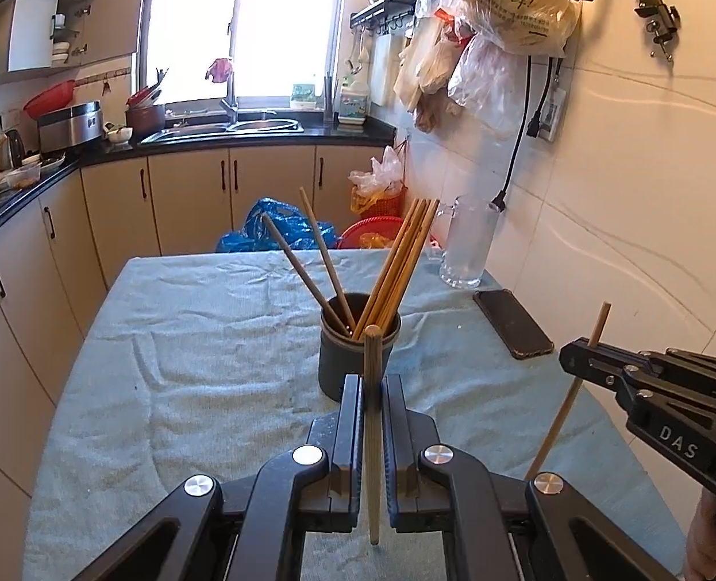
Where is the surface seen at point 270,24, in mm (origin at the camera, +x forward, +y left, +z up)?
(1511, 504, 1471)

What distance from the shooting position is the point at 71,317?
1.109m

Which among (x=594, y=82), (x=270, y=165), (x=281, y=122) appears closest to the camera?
(x=594, y=82)

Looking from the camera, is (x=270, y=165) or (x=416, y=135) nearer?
(x=416, y=135)

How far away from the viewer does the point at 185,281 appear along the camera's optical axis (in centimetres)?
54.8

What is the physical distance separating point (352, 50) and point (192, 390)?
72.31 inches

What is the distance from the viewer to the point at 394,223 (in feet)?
3.575

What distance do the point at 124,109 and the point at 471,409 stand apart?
2.112m

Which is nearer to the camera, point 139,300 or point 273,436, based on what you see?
point 273,436

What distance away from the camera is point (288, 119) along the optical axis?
1731 millimetres

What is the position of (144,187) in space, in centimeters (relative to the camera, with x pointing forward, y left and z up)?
(128.3, 92.7, 44.4)

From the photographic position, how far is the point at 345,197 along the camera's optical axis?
61.39 inches

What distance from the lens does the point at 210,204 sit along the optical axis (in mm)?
1412

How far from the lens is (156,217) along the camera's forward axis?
1372 mm

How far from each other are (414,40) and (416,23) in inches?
3.91

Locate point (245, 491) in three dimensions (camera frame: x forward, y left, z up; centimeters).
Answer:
(6.5, 2.5, -4.4)

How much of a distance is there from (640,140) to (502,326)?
0.400 meters

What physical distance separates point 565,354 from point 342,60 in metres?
1.933

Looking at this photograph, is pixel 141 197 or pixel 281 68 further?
pixel 281 68

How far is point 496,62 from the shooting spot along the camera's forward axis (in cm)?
62.8

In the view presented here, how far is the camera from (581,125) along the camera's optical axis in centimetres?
51.8

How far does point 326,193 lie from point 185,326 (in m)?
1.176

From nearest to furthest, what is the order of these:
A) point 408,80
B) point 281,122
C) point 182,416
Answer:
point 182,416, point 408,80, point 281,122
